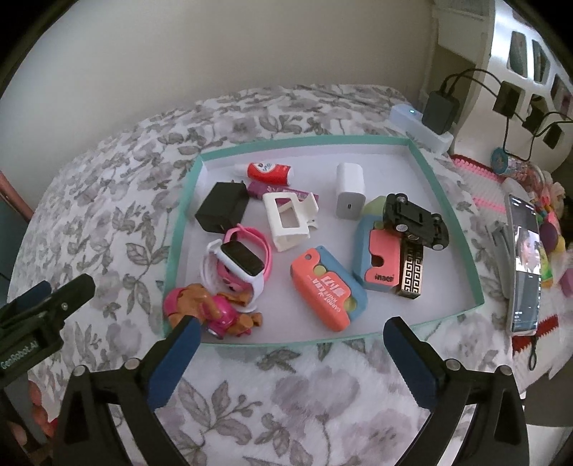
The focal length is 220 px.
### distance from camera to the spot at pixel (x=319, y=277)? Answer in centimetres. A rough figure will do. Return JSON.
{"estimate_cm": 17}

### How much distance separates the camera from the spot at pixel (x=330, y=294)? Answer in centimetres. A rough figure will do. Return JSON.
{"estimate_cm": 17}

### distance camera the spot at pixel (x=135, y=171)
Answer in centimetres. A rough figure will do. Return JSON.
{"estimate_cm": 31}

